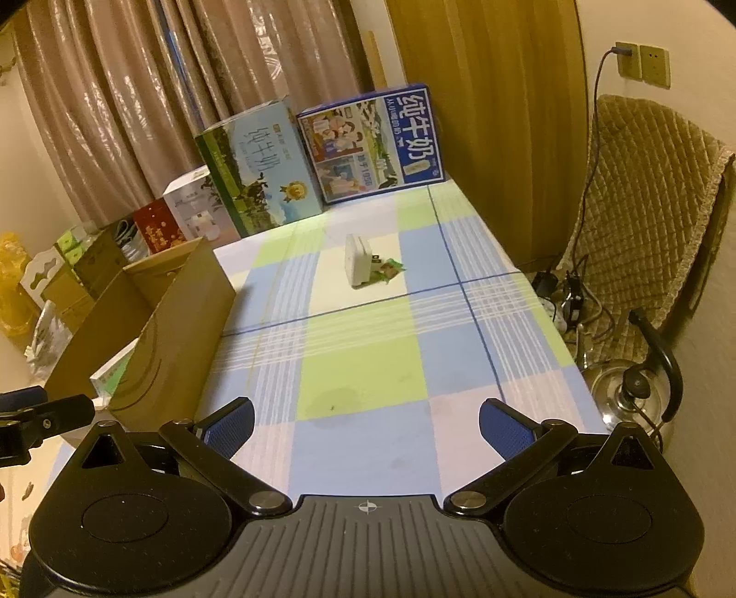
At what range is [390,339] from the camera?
0.433m

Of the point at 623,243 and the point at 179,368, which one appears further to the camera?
the point at 623,243

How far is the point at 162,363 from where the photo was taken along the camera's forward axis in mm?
366

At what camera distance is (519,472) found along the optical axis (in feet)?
0.212

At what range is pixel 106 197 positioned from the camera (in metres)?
1.506

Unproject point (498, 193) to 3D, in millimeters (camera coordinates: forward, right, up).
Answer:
(863, 362, 345)

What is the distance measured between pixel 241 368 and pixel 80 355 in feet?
0.961

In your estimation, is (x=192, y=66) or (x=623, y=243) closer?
(x=623, y=243)

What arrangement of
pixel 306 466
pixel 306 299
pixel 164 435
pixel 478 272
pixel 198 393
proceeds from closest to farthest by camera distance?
1. pixel 164 435
2. pixel 306 466
3. pixel 198 393
4. pixel 478 272
5. pixel 306 299

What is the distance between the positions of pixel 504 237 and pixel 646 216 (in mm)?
460

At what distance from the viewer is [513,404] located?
0.321 m

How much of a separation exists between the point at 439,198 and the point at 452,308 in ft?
1.090

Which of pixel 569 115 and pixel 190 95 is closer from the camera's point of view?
pixel 569 115

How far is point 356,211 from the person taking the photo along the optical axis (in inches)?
28.33

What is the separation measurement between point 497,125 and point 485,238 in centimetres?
43.2

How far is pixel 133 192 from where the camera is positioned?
4.734ft

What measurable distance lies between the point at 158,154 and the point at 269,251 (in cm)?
132.8

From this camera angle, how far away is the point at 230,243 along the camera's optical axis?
77.2 centimetres

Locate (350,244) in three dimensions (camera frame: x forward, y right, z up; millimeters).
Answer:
(514, -27, 112)

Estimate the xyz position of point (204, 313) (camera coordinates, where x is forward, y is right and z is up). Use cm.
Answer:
(48.3, -25.0, 0.6)

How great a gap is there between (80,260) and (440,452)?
1.469 metres

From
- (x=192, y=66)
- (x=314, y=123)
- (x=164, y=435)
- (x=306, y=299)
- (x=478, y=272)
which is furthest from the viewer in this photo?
(x=192, y=66)

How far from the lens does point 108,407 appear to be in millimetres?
266
